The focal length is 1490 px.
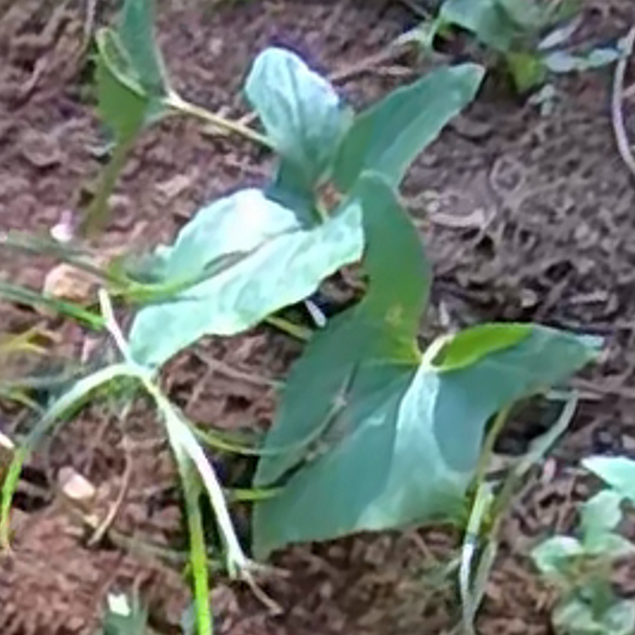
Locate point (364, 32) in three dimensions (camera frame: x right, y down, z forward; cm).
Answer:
(1.7, -10.6, 56.1)

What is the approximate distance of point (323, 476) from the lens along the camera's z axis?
1.184 ft

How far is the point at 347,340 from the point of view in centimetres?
37.0

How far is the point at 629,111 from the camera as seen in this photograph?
0.516 metres

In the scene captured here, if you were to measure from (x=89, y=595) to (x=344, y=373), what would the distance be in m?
0.101

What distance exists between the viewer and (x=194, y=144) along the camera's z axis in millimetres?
536

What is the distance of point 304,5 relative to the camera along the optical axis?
0.579 meters

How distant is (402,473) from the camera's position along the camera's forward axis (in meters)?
0.355

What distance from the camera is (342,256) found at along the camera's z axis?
0.370 meters

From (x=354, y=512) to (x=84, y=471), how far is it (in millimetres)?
122

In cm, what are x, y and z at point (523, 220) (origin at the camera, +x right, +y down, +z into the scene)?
(6.5, -3.0, 47.4)

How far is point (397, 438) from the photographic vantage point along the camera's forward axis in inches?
14.22

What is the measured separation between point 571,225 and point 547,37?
0.341 ft

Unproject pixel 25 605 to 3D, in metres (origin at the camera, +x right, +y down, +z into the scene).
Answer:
(-0.081, 0.080, 0.404)

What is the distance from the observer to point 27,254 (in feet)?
1.658
